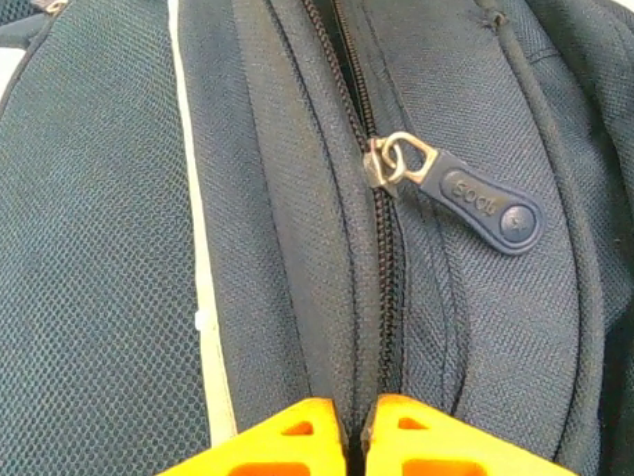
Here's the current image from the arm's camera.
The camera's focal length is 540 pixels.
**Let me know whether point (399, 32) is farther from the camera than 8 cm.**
yes

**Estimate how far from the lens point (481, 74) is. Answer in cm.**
12.9 cm

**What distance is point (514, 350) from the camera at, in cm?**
10.7 cm

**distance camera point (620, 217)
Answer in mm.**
126 mm

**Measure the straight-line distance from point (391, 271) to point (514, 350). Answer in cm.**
3.1 cm

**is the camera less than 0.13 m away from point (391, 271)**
yes

